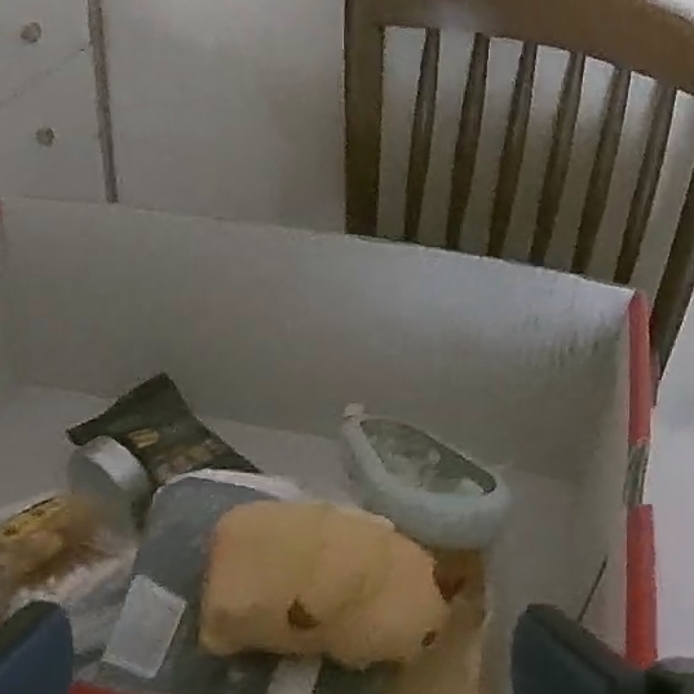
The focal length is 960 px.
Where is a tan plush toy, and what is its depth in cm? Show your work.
Position in the image: (299, 575)
Edges: (207, 572), (441, 596)
Apparent size = √((441 − 207)² + (596 − 572)²) = 235 px
True size ≈ 6.6 cm
Depth = focal length × true size ÷ apparent size = 960 × 6.6 ÷ 235 = 27.0 cm
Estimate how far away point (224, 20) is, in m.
1.092
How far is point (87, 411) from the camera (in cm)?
44.4
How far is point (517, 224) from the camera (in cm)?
110.1
